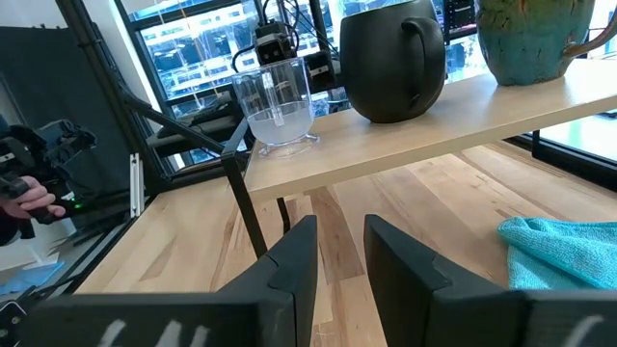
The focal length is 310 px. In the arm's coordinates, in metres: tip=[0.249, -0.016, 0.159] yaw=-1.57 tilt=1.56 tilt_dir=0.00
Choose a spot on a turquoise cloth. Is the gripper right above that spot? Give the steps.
Turquoise cloth: at (562, 252)
Going straight down, the gripper lands: below the image
Offset right in the image ~ 0.177 m
Offset up in the image ~ 0.133 m
Image right, in the arm's axes = (cos(yaw), sin(yaw)) = (cos(-1.57), sin(-1.57)) = (0.001, -1.000)
Image up, in the arm's axes = (-sin(yaw), cos(yaw)) = (1.000, 0.001)
Move = offset right * image right + offset up * image up = 0.177 * (0.001, -1.000) + 0.133 * (1.000, 0.001) = (0.133, -0.177) m
Goal = tip + move = (0.249, -0.016) + (0.133, -0.177) = (0.382, -0.193) m
Length of the move = sqrt(0.133**2 + (-0.177)**2) = 0.221 m
Lined up (within 0.02 m)? 0.221 >= 0.02, so no
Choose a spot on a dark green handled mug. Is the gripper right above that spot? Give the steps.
Dark green handled mug: at (532, 30)
Going straight down, the gripper lands: below the image
Offset right in the image ~ 0.208 m
Offset up in the image ~ 0.228 m
Image right, in the arm's axes = (cos(yaw), sin(yaw)) = (cos(-1.57), sin(-1.57)) = (0.001, -1.000)
Image up, in the arm's axes = (-sin(yaw), cos(yaw)) = (1.000, 0.001)
Move = offset right * image right + offset up * image up = 0.208 * (0.001, -1.000) + 0.228 * (1.000, 0.001) = (0.228, -0.208) m
Goal = tip + move = (0.249, -0.016) + (0.228, -0.208) = (0.477, -0.224) m
Length of the move = sqrt(0.228**2 + (-0.208)**2) = 0.309 m
Lined up (within 0.02 m)? 0.309 >= 0.02, so no
